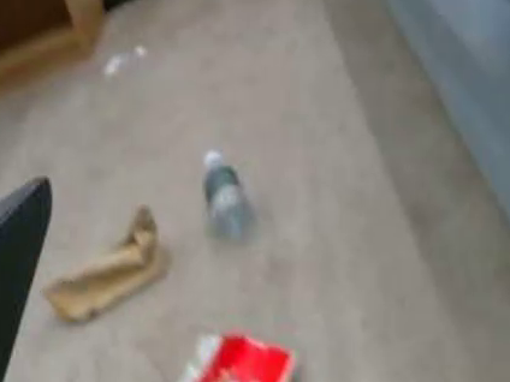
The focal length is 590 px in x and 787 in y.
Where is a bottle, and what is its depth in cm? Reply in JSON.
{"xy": [231, 215], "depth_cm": 87.9}
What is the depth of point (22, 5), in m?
1.997
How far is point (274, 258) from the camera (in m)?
0.834
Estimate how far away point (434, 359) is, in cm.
62.4
